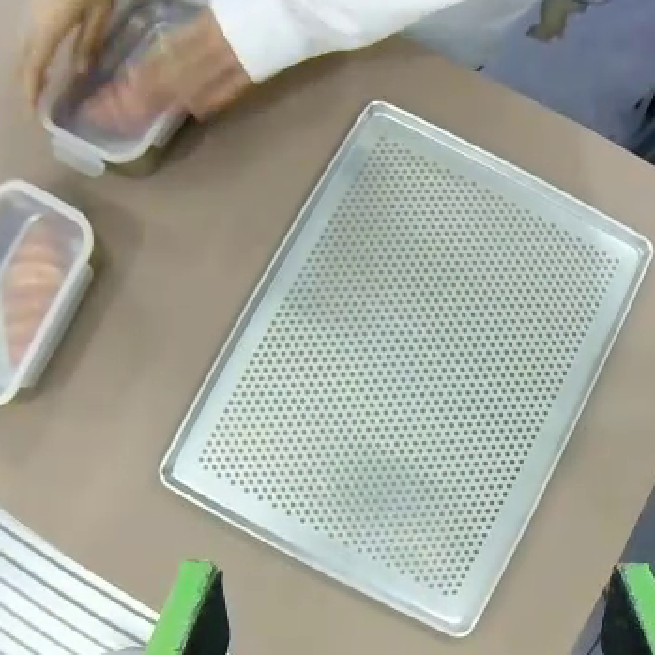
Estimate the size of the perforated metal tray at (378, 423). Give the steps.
Physical span ≈ 40.7 cm
Opposite edges: (308, 562), (516, 169)
Span in pixels = √((516 − 308)² + (562 − 169)²) = 445 px
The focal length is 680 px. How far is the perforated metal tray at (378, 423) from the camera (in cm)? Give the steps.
Depth = focal length × physical span ÷ span in pixels = 680 × 40.7 ÷ 445 = 62.2 cm
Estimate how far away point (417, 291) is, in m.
0.606
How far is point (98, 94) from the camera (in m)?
0.586
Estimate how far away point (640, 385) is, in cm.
61.0
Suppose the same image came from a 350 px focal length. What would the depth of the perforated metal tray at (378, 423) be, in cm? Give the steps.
Depth = focal length × physical span ÷ span in pixels = 350 × 40.7 ÷ 445 = 32.0 cm
